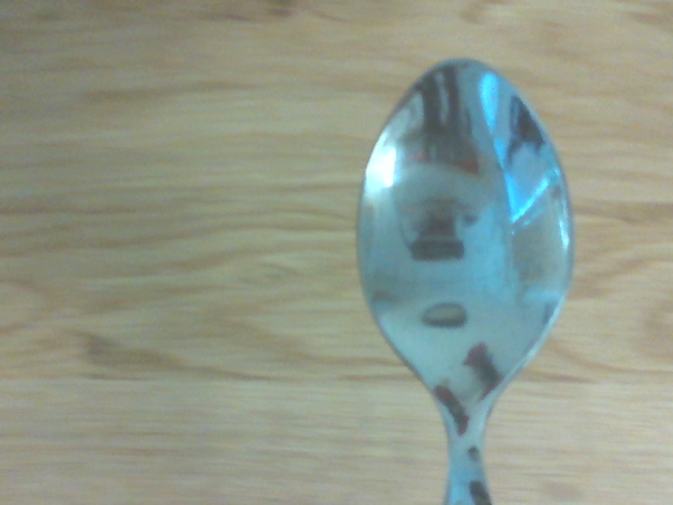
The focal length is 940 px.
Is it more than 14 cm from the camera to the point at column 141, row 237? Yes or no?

yes

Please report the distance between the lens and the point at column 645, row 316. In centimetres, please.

26.1 cm

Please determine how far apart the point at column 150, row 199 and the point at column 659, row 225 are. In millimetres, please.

139 mm

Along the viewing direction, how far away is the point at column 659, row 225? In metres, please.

0.263 m

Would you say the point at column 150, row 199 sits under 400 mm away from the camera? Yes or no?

yes

